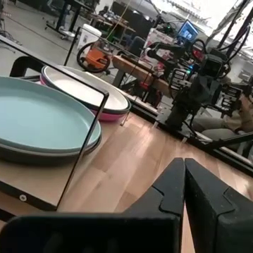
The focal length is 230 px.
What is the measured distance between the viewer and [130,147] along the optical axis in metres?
0.547

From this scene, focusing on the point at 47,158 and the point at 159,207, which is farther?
the point at 47,158

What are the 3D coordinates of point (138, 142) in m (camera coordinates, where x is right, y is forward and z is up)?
(0.033, 0.588, -0.042)

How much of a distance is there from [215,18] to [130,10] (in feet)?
6.041

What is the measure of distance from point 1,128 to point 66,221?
0.297 metres

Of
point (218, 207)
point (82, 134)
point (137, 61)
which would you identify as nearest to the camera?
point (218, 207)

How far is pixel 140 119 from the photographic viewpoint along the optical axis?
762mm

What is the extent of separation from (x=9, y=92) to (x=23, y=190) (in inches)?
6.89

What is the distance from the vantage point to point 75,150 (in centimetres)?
29.6

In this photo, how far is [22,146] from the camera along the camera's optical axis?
0.860ft

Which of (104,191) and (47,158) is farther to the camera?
(104,191)

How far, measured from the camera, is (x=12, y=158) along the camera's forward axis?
275 millimetres

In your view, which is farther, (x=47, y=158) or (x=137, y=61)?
(x=137, y=61)

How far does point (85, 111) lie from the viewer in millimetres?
394

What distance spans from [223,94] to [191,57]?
0.489 feet

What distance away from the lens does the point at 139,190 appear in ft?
1.352

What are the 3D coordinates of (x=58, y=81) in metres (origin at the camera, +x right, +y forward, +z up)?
(-0.138, 0.510, 0.094)

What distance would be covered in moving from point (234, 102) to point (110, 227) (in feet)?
2.020

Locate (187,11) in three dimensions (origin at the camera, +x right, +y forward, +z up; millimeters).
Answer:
(1286, 4645, 2414)

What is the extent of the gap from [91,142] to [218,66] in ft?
1.333

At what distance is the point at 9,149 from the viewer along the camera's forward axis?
0.258 m

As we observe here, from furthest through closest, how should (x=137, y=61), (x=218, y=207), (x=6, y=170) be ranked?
1. (x=137, y=61)
2. (x=6, y=170)
3. (x=218, y=207)

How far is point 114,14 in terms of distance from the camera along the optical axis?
514.9cm
